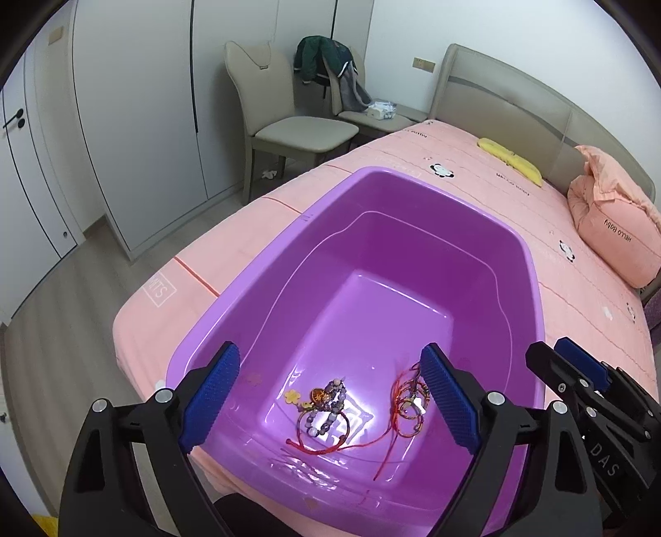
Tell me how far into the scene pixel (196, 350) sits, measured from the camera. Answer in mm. 132
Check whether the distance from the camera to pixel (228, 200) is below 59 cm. No
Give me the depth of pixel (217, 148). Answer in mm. 1073
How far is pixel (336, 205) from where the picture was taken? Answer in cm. 25.9
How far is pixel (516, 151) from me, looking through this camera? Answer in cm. 118.5
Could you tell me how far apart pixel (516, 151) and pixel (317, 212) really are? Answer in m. 1.737
